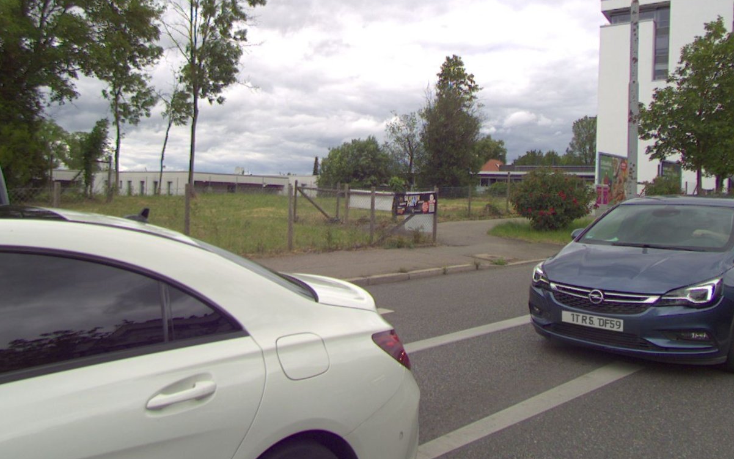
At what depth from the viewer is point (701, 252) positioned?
560 cm

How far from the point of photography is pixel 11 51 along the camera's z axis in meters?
23.3

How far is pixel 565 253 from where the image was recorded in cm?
632

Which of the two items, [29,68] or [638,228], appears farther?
[29,68]

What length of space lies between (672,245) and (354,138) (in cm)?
5140

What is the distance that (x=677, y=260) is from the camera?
17.8ft

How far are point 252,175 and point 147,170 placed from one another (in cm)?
1146

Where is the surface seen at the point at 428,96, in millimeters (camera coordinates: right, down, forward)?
(6172, -13007, 61425)

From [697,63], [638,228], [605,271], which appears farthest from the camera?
[697,63]

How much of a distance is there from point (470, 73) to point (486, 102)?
343 centimetres

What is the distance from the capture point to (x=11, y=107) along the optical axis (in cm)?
2333

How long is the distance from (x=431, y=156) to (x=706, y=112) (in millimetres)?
32939

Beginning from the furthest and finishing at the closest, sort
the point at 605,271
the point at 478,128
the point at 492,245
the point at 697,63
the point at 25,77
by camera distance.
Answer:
the point at 478,128
the point at 697,63
the point at 25,77
the point at 492,245
the point at 605,271

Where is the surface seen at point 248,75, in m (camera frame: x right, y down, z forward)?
(-6.75, -8.42, 33.57)

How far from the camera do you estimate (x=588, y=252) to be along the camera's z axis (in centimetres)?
596

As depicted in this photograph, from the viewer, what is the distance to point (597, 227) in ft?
22.1

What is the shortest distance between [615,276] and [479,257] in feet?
24.3

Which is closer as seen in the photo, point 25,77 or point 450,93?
point 25,77

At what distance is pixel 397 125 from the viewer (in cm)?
6195

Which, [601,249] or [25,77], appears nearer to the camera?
[601,249]

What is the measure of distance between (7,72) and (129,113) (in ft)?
47.6

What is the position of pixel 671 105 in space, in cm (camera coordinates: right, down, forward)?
(1332, -530, 2765)

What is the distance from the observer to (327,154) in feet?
190
